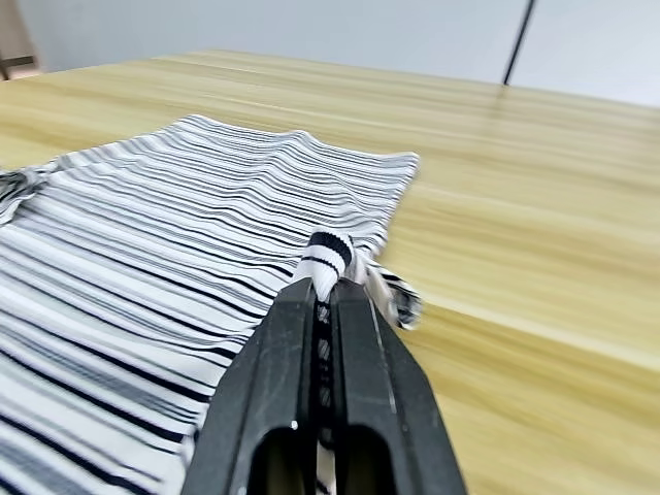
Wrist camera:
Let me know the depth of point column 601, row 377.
14.6 cm
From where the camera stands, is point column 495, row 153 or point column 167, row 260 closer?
point column 167, row 260
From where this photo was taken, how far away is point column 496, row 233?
23.2 cm
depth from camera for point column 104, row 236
21.4 cm
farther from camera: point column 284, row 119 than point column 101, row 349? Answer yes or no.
yes
